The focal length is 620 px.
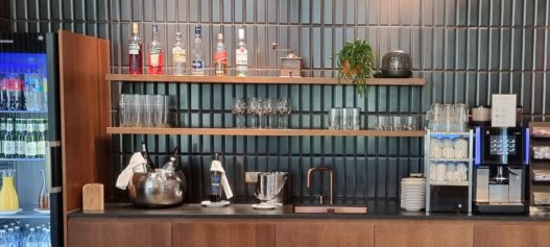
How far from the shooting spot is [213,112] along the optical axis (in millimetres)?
4448

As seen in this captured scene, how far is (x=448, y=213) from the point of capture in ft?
12.2

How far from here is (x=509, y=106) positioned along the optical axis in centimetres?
362

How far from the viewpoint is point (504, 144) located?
144 inches

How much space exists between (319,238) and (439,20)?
1.71 m

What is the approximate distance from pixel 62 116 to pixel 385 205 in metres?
2.06

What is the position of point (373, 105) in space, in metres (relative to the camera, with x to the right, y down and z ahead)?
(0.68, -0.12, 4.27)

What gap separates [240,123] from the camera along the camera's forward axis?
4.39 metres

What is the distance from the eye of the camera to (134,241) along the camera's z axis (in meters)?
3.92

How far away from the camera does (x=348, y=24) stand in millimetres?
4287

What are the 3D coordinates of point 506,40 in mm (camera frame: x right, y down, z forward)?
(1597, -583, 4112)

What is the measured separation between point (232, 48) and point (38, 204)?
1627 mm

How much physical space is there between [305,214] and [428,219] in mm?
747

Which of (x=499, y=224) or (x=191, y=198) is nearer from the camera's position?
(x=499, y=224)

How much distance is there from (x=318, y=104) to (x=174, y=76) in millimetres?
967

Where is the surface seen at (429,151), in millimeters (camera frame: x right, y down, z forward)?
(963, 175, 3770)

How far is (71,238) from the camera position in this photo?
157 inches

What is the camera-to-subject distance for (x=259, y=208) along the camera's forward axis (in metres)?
3.96

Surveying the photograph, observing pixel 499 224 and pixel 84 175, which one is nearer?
pixel 499 224

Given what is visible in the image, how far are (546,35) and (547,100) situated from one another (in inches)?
17.6
